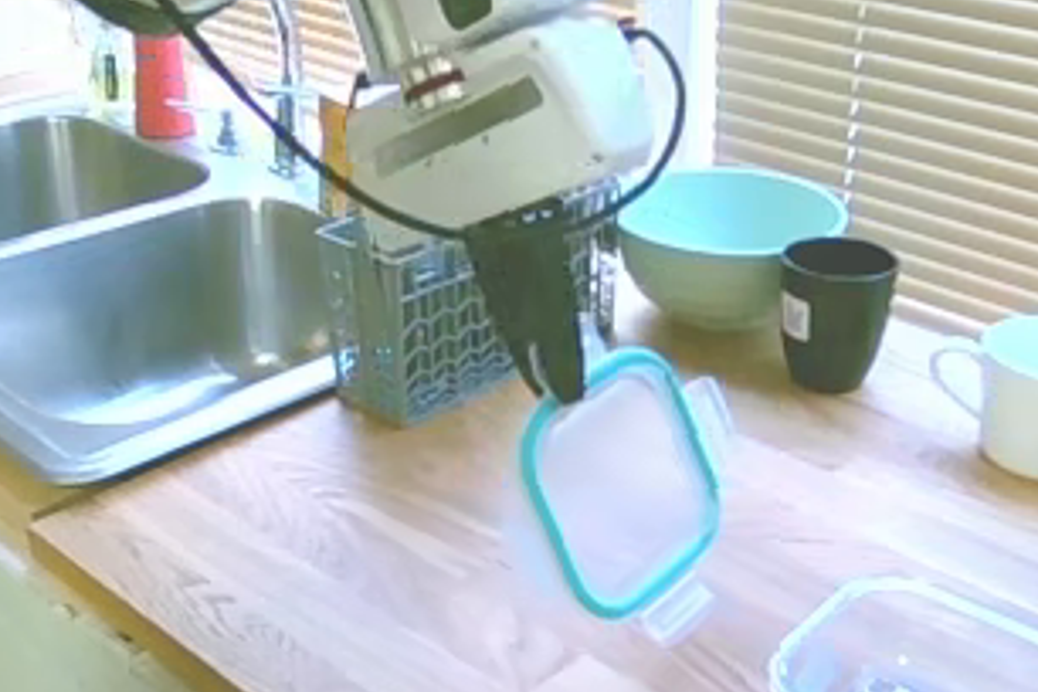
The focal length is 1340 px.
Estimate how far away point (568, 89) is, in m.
0.582
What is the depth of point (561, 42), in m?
0.583
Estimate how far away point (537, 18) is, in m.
0.589
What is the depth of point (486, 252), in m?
0.681
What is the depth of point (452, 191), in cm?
67.3
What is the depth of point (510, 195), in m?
0.641
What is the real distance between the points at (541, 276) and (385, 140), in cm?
12.2
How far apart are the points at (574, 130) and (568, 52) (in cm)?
3.3
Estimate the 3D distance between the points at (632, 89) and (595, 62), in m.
0.022
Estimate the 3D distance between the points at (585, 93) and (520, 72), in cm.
4.3
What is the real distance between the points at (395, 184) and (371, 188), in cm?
2.3
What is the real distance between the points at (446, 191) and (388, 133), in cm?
5.2
